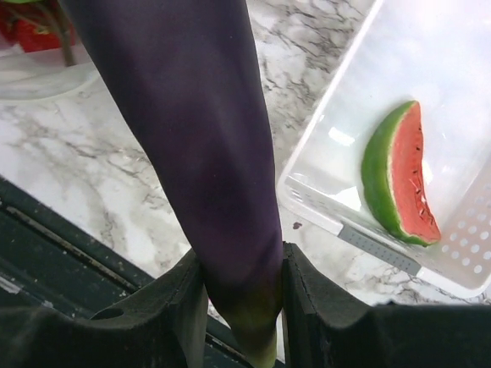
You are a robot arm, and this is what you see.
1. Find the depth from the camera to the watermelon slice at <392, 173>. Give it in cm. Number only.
30.0
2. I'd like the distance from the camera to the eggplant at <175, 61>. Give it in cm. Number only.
8.5
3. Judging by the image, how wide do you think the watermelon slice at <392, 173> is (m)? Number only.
0.059
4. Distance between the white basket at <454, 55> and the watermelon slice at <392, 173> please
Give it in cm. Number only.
13.5
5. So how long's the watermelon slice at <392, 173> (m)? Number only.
0.124
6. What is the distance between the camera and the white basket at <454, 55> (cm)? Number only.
31.6
